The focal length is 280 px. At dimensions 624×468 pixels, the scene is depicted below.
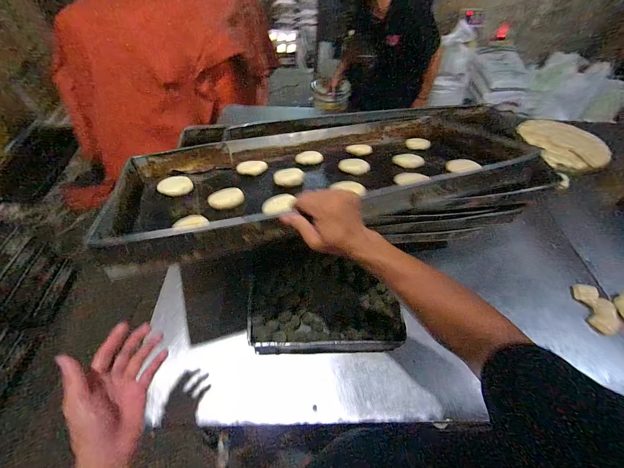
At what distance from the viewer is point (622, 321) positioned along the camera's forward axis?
2.342 ft

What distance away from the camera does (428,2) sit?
1422 mm

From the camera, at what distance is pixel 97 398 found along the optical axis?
0.336 meters

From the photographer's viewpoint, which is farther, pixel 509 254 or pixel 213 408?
pixel 509 254

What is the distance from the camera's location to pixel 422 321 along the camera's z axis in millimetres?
404

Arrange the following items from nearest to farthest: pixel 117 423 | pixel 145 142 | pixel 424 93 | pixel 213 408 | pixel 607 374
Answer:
1. pixel 117 423
2. pixel 213 408
3. pixel 607 374
4. pixel 424 93
5. pixel 145 142

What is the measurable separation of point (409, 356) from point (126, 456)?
0.554m

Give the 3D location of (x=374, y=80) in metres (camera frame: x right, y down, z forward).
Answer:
(0.438, -1.085, 1.939)

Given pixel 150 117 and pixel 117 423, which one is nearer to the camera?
pixel 117 423

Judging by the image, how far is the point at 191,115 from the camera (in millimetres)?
1742

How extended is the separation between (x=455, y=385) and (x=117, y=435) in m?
0.616

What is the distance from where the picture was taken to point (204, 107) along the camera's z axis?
1.690 meters

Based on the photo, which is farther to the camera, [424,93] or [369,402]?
[424,93]

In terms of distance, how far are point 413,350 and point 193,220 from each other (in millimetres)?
569

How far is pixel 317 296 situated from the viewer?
70.8 cm

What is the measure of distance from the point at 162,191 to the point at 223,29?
144.6 cm

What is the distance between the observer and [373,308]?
0.676 m

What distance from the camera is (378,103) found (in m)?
1.963

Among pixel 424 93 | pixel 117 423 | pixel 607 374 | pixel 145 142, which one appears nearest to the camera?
pixel 117 423

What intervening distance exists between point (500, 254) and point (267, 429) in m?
0.739

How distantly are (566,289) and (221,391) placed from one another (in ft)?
3.015

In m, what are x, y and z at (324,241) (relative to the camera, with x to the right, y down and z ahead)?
(0.017, 0.010, 0.375)

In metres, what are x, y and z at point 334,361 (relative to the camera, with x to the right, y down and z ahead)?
(0.054, 0.301, 0.650)
